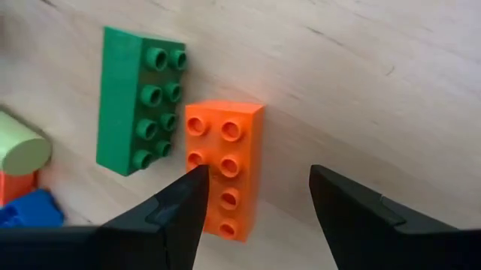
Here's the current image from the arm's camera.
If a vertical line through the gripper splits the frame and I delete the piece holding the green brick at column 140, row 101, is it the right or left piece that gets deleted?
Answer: Left.
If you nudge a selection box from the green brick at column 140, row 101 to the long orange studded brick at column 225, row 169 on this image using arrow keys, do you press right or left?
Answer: Right.
